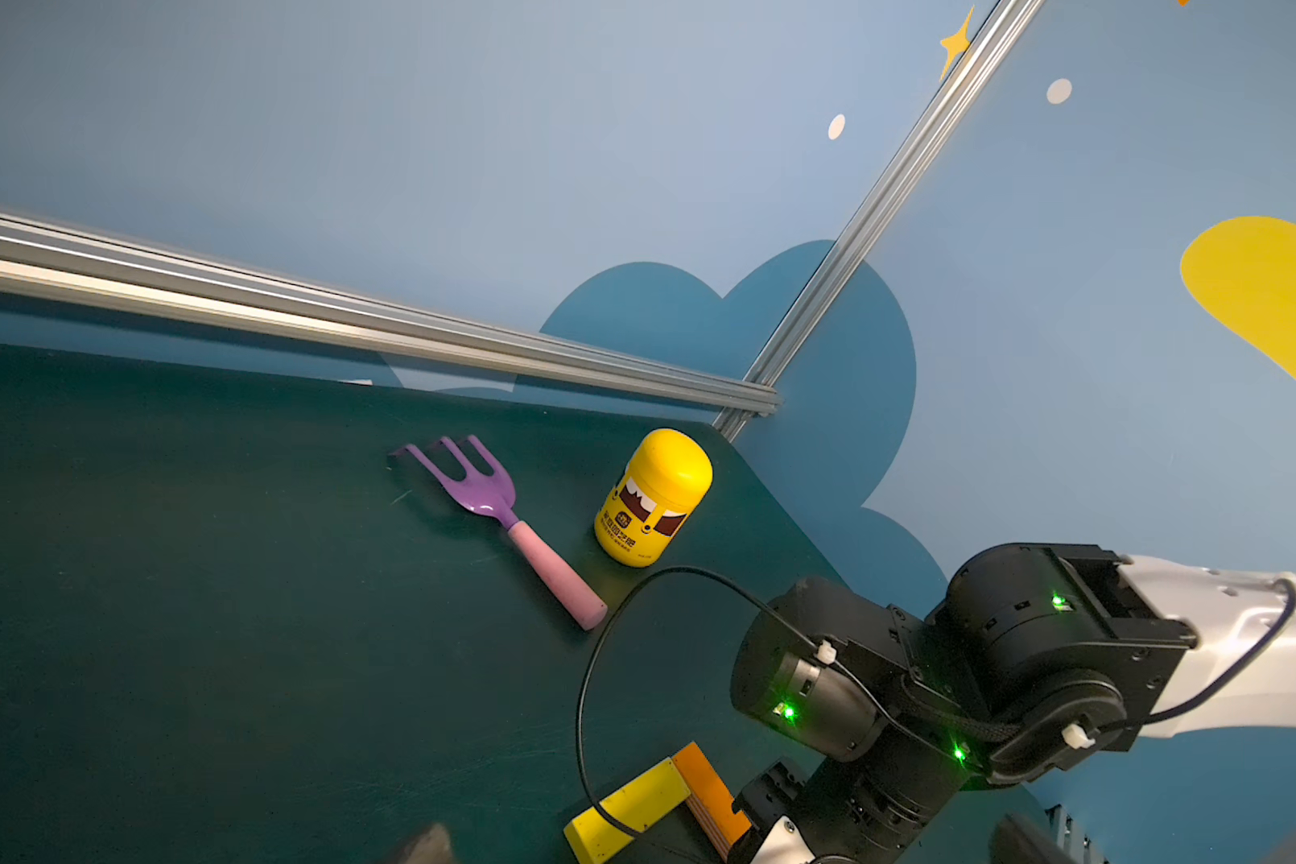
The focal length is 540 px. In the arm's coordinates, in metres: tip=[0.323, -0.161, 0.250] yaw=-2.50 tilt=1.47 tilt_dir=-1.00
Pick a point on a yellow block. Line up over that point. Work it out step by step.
Yellow block: pixel (641, 803)
Spot straight below the gripper: below the image
Error right in the image ≈ 0.089 m
Error up in the image ≈ 0.137 m
Image right, in the arm's axes = (cos(yaw), sin(yaw)) = (cos(-2.50), sin(-2.50)) = (-0.801, -0.598)
Image up, in the arm's axes = (-sin(yaw), cos(yaw)) = (0.598, -0.801)
Move = error right * image right + error up * image up = 0.089 * (-0.801, -0.598) + 0.137 * (0.598, -0.801) = (0.011, -0.163) m
New position = tip + move = (0.323, -0.161) + (0.011, -0.163) = (0.334, -0.324) m
Distance to move = sqrt(0.011^2 + (-0.163)^2) = 0.163 m
Lined up before moving (within 0.02 m)? 0.163 >= 0.02, so no
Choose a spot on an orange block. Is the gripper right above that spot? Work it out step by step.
Orange block: pixel (710, 803)
Spot straight below the gripper: below the image
Error right in the image ≈ 0.140 m
Error up in the image ≈ 0.152 m
Image right, in the arm's axes = (cos(yaw), sin(yaw)) = (cos(-2.50), sin(-2.50)) = (-0.801, -0.598)
Image up, in the arm's axes = (-sin(yaw), cos(yaw)) = (0.598, -0.801)
Move = error right * image right + error up * image up = 0.140 * (-0.801, -0.598) + 0.152 * (0.598, -0.801) = (-0.021, -0.205) m
New position = tip + move = (0.323, -0.161) + (-0.021, -0.205) = (0.302, -0.366) m
Distance to move = sqrt((-0.021)^2 + (-0.205)^2) = 0.206 m
Lined up (within 0.02 m)? 0.206 >= 0.02, so no
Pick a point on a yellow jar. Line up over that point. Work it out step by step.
Yellow jar: pixel (667, 477)
Spot straight below the gripper: below the image
Error right in the image ≈ 0.037 m
Error up in the image ≈ 0.335 m
Image right, in the arm's axes = (cos(yaw), sin(yaw)) = (cos(-2.50), sin(-2.50)) = (-0.801, -0.598)
Image up, in the arm's axes = (-sin(yaw), cos(yaw)) = (0.598, -0.801)
Move = error right * image right + error up * image up = 0.037 * (-0.801, -0.598) + 0.335 * (0.598, -0.801) = (0.171, -0.290) m
New position = tip + move = (0.323, -0.161) + (0.171, -0.290) = (0.494, -0.451) m
Distance to move = sqrt(0.171^2 + (-0.290)^2) = 0.337 m
Lined up before moving (within 0.02 m)? 0.337 >= 0.02, so no
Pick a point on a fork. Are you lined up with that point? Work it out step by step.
Fork: pixel (484, 494)
Spot straight below the gripper: below the image
Error right in the image ≈ -0.082 m
Error up in the image ≈ 0.310 m
Image right, in the arm's axes = (cos(yaw), sin(yaw)) = (cos(-2.50), sin(-2.50)) = (-0.801, -0.598)
Image up, in the arm's axes = (-sin(yaw), cos(yaw)) = (0.598, -0.801)
Move = error right * image right + error up * image up = -0.082 * (-0.801, -0.598) + 0.310 * (0.598, -0.801) = (0.251, -0.199) m
New position = tip + move = (0.323, -0.161) + (0.251, -0.199) = (0.574, -0.360) m
Distance to move = sqrt(0.251^2 + (-0.199)^2) = 0.320 m
Lined up (within 0.02 m)? 0.320 >= 0.02, so no
